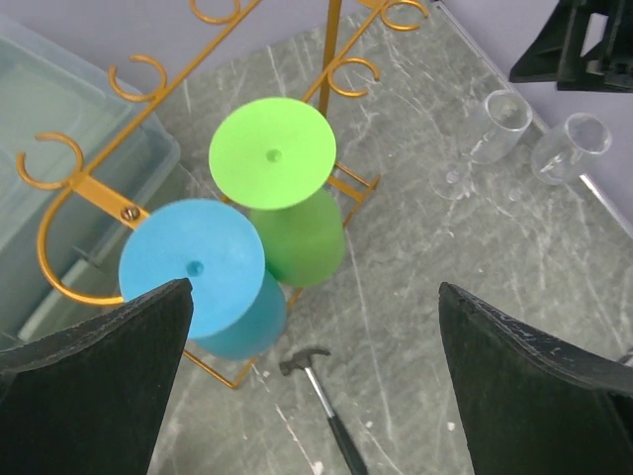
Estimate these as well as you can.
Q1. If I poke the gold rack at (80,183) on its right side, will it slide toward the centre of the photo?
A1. no

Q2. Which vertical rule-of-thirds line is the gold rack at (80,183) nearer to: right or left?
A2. left

